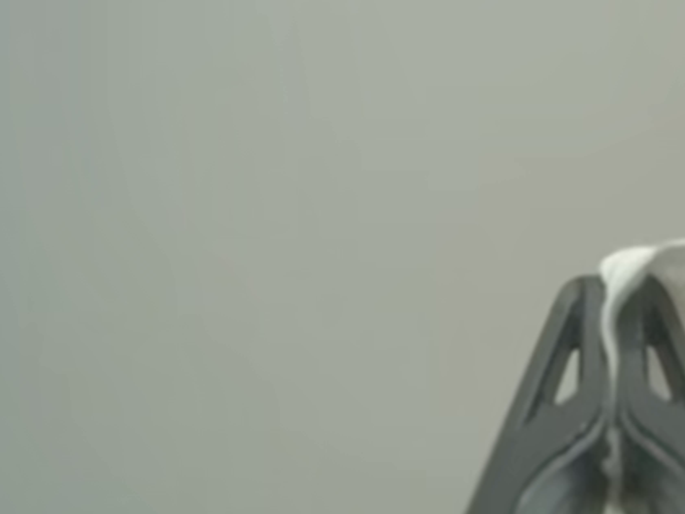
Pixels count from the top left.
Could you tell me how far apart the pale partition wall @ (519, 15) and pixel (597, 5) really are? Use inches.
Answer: roughly 2.2 inches
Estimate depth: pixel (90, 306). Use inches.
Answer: roughly 24.3 inches
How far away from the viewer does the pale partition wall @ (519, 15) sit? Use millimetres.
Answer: roughly 542 millimetres
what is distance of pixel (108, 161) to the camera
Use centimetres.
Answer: roughly 59.9 centimetres
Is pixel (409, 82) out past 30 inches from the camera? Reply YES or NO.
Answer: NO
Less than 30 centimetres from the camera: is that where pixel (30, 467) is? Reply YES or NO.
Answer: NO
